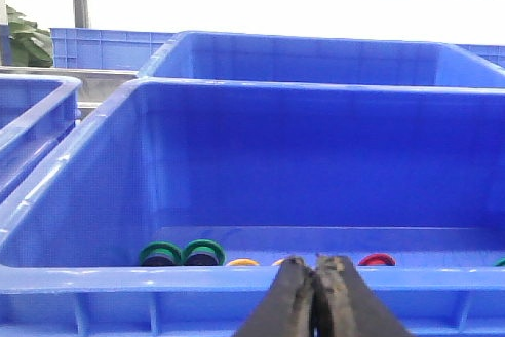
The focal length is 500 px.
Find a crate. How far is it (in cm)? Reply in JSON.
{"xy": [194, 54], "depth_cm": 75.7}
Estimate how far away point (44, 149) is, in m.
0.370
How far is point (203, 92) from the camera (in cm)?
47.9
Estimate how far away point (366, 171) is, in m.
0.533
